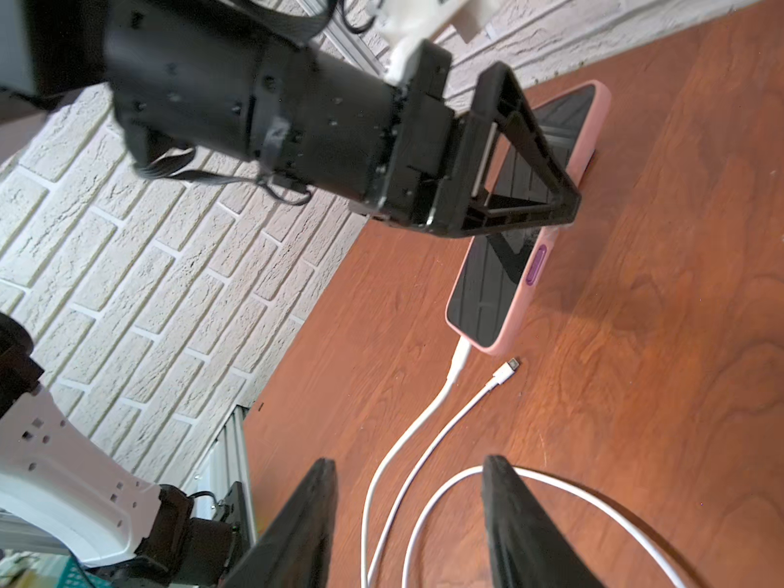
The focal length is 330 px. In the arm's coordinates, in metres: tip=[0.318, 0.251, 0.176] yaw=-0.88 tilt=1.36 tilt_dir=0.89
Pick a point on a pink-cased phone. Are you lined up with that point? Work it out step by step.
Pink-cased phone: at (583, 150)
Where the gripper would land, going straight down: (620, 565)
Gap right in the image ≈ 0.087 m, after correcting for the viewing angle (in raw pixels, the point is left of the landing spot)
Gap up in the image ≈ 0.145 m
Image right, in the arm's axes = (cos(yaw), sin(yaw)) = (cos(-0.88), sin(-0.88)) = (0.637, -0.771)
Image up, in the arm's axes = (-sin(yaw), cos(yaw)) = (0.771, 0.637)
Move = gap right · image right + gap up · image up = 0.087 · (0.637, -0.771) + 0.145 · (0.771, 0.637) = (0.167, 0.025) m
Goal = tip + move = (0.318, 0.251) + (0.167, 0.025) = (0.485, 0.276) m
Length of the move = √(0.167² + 0.025²) = 0.169 m
Lined up (within 0.02 m)? 0.169 ≥ 0.02, so no
